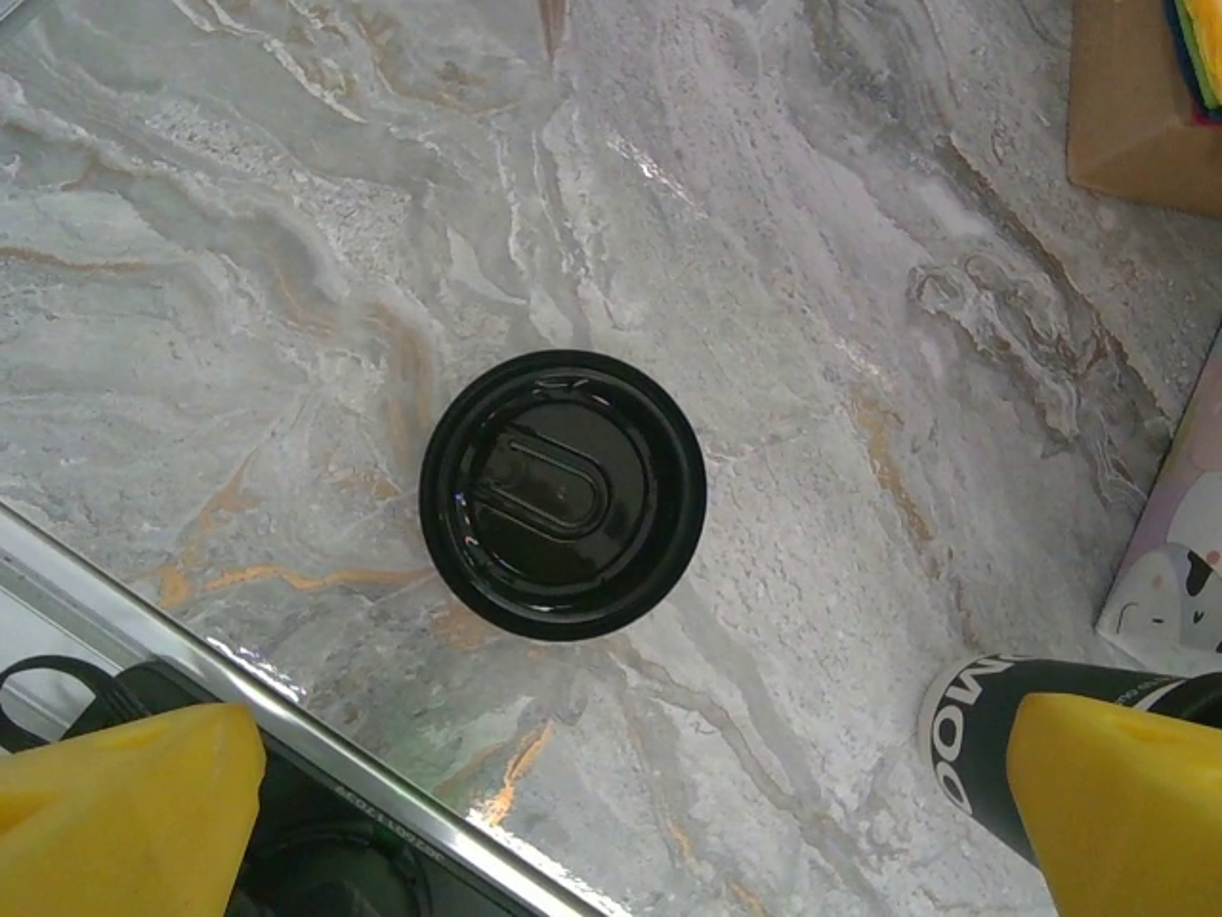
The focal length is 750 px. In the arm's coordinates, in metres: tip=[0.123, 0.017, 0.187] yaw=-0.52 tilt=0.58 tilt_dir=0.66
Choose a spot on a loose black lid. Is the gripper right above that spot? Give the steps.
Loose black lid: at (562, 495)
Where the gripper would land: (521, 611)
Error right in the image ≈ 0.014 m
Error up in the image ≈ 0.036 m
Image right, in the arm's axes = (cos(yaw), sin(yaw)) = (cos(-0.52), sin(-0.52)) = (0.868, -0.497)
Image up, in the arm's axes = (-sin(yaw), cos(yaw)) = (0.497, 0.868)
Move = error right × image right + error up × image up = 0.014 × (0.868, -0.497) + 0.036 × (0.497, 0.868) = (0.030, 0.024) m
New position = tip + move = (0.123, 0.017) + (0.030, 0.024) = (0.153, 0.041) m
Length of the move = √(0.030² + 0.024²) = 0.038 m
Lined up (within 0.02 m)? 0.038 ≥ 0.02, so no
